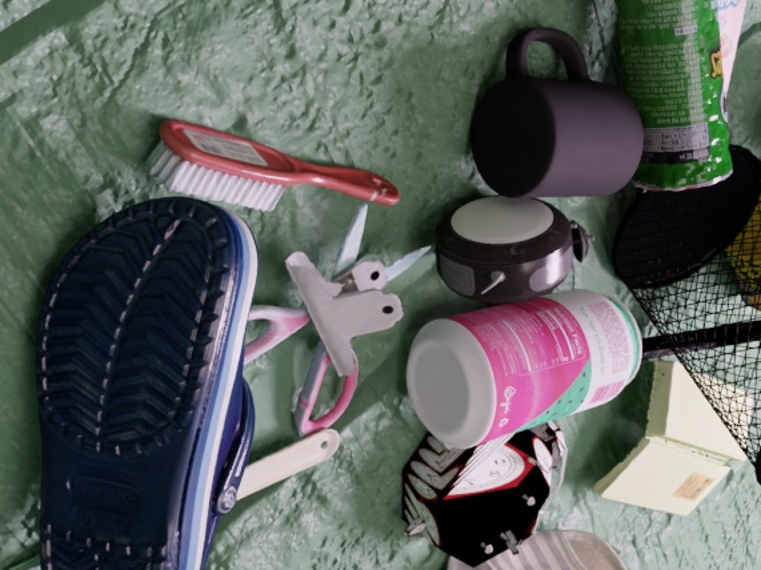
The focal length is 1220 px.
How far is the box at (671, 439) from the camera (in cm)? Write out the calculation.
Endpoints: (679, 362), (610, 501)
Physical size ≈ 13.8 cm
Apparent size = √((679 − 610)² + (501 − 362)²) = 155 px
Distance = focal length × physical size ÷ apparent size = 1220 × 13.8 ÷ 155 = 108.6 cm
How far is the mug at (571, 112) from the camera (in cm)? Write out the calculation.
Endpoints: (469, 129), (644, 129)
Physical size ≈ 11.7 cm
Apparent size = 644 − 469 = 175 px
Distance = focal length × physical size ÷ apparent size = 1220 × 11.7 ÷ 175 = 81.6 cm
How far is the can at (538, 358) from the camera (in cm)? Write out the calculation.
Endpoints: (407, 397), (637, 327)
Physical size ≈ 17.0 cm
Apparent size = √((637 − 407)² + (397 − 327)²) = 240 px
Distance = focal length × physical size ÷ apparent size = 1220 × 17.0 ÷ 240 = 86.4 cm
